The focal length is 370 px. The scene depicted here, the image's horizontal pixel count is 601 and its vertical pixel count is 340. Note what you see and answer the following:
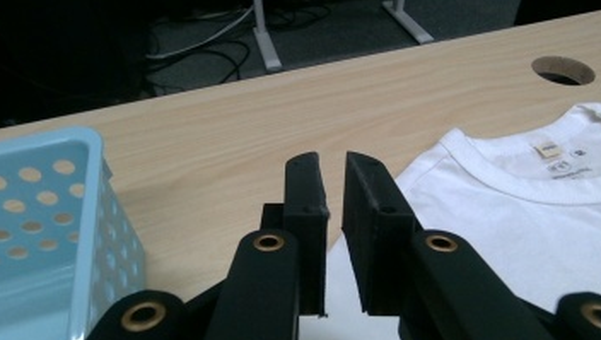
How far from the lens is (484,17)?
193.4 centimetres

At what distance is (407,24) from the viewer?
1.88 metres

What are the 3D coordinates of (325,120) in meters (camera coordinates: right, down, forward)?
(0.020, -0.040, 0.295)

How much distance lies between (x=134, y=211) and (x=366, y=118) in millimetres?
182

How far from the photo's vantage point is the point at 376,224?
7.5cm

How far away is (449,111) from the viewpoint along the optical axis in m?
0.29

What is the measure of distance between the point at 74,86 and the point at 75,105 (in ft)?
0.25

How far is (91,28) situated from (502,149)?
4.446ft

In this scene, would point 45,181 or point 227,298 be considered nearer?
point 227,298

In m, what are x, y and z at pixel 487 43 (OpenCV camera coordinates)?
(0.187, -0.127, 0.367)

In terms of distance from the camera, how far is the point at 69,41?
1200 mm

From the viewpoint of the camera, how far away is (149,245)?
0.731 feet

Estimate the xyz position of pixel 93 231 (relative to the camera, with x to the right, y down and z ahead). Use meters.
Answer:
(-0.072, 0.021, 0.129)

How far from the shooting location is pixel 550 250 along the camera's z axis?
203mm

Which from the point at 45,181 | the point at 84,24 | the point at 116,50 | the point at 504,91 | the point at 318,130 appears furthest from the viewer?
the point at 116,50

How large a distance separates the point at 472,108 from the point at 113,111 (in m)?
0.30

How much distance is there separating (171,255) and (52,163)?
82 mm

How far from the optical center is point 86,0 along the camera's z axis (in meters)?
1.16

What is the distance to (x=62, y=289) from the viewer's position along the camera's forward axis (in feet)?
0.67

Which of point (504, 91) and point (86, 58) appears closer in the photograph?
point (504, 91)

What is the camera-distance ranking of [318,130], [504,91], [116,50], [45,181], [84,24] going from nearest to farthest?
[45,181]
[318,130]
[504,91]
[84,24]
[116,50]

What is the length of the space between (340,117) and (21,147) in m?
0.21

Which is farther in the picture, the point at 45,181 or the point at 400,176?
the point at 400,176
